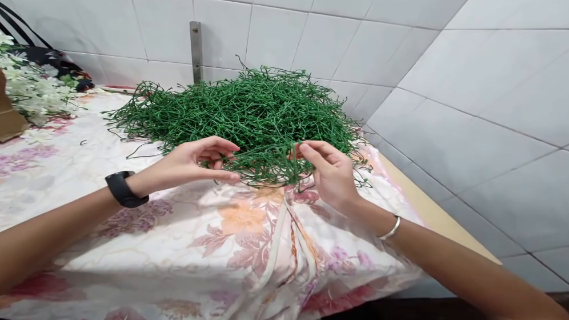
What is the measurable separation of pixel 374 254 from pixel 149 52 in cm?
79.3

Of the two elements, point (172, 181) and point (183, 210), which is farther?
point (183, 210)

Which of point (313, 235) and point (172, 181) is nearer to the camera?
point (172, 181)

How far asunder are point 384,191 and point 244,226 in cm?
26.0

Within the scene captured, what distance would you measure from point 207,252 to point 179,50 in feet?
2.18

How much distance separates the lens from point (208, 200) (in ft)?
0.84

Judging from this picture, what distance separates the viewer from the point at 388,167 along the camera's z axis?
1.445 feet

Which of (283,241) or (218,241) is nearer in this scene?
(218,241)

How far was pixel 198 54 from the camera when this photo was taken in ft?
1.57

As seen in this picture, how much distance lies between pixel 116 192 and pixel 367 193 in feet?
1.21

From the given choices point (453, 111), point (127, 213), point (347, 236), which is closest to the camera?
point (127, 213)

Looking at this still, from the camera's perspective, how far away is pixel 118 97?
451 mm

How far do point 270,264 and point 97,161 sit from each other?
335 mm

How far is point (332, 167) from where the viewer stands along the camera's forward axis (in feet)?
0.79

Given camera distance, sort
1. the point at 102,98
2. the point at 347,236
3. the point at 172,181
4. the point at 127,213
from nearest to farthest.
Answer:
the point at 172,181 < the point at 127,213 < the point at 347,236 < the point at 102,98

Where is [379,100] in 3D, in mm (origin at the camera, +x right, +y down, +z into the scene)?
(349, -303, 746)

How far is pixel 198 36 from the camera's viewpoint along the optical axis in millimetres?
438

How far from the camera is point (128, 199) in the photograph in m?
0.16

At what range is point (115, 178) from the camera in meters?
0.16

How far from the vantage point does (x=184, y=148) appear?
0.627 ft

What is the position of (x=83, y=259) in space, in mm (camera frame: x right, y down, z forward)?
(-207, 138, 160)

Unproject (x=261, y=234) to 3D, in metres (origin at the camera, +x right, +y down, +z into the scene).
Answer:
(-0.031, 0.122, 0.231)

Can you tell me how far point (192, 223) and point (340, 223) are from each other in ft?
0.66
